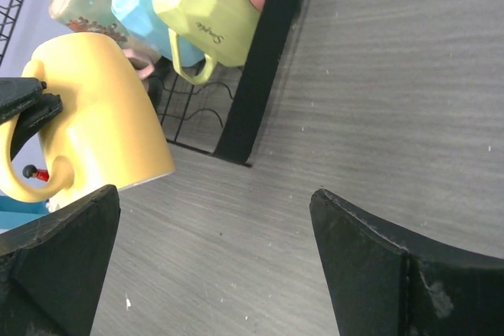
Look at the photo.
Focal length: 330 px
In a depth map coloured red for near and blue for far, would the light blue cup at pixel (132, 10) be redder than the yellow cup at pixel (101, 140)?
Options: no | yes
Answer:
no
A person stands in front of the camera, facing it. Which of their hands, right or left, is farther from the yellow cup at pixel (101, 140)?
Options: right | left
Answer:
left
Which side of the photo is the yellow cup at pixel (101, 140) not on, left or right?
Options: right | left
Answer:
right
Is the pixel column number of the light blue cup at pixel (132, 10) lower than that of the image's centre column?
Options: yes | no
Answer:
yes
